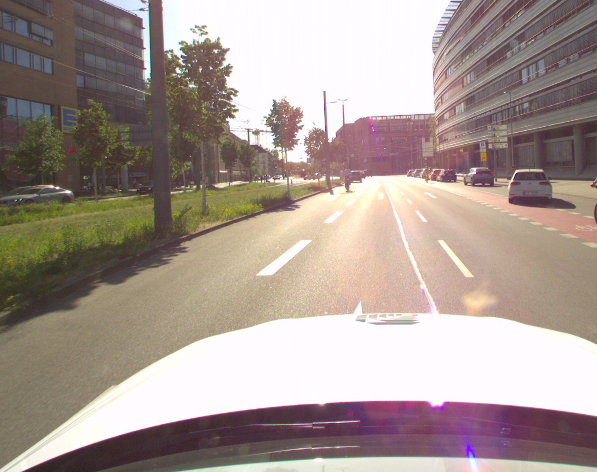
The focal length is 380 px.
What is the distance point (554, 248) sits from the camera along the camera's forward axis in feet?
21.2

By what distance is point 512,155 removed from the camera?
121 ft

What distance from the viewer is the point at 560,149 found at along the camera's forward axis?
28.4m

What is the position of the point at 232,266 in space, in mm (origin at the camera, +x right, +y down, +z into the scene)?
(-1025, 458, 6985)

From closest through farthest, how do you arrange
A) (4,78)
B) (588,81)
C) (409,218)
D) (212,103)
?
(409,218) → (212,103) → (588,81) → (4,78)

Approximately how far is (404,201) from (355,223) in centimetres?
732

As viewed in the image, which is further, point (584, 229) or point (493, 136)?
point (493, 136)

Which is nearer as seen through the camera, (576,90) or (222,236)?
(222,236)

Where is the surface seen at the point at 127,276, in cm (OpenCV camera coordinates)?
(-250, 53, 678)

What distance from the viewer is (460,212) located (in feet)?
40.6

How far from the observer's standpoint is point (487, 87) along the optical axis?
3906 centimetres

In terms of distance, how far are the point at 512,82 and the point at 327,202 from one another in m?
28.0

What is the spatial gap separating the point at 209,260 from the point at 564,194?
1768 centimetres

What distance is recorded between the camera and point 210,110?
12756mm

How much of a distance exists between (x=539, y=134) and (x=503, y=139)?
311 centimetres

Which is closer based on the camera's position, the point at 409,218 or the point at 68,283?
the point at 68,283

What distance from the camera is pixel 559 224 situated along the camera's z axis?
8.92 meters

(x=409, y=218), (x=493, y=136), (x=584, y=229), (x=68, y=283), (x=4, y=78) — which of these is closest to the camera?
(x=68, y=283)

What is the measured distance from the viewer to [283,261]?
23.3 feet

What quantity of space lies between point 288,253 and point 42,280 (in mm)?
3521

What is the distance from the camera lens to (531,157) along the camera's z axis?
3316 cm

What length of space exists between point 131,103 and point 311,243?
202ft

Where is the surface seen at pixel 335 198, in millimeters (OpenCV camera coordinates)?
(2066, -1949, 20697)
